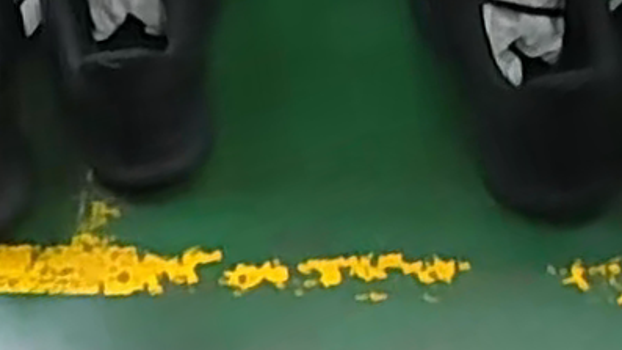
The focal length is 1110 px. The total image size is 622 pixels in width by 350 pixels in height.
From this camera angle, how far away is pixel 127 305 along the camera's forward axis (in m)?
0.796

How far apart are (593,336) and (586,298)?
27mm

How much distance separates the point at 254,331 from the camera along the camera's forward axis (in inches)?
30.28

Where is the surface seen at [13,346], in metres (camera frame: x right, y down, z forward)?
(-0.205, 0.117, 0.783)

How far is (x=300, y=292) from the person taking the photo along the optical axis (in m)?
0.787

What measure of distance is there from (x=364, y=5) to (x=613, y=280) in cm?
33.2

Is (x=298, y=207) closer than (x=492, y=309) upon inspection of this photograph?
No

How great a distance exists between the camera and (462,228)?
2.615ft

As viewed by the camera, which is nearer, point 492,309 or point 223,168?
point 492,309

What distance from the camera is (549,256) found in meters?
0.784

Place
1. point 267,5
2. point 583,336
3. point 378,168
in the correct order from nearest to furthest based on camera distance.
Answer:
point 583,336 → point 378,168 → point 267,5

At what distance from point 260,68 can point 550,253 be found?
292 mm

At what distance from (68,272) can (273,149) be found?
0.613 feet

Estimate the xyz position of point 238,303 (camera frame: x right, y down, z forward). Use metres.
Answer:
(-0.050, 0.090, 0.786)

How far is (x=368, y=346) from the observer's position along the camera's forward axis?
2.495 ft

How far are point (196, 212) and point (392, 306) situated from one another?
18.3cm

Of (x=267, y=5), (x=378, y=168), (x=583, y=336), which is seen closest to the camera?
(x=583, y=336)

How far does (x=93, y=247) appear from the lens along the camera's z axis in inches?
32.37

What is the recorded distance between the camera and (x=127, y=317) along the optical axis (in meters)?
0.790

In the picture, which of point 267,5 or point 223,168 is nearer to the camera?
point 223,168

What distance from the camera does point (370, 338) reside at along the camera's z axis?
76.4 centimetres

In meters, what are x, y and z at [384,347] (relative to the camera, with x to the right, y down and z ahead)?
(0.050, 0.117, 0.761)

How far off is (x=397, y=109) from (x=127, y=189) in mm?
217
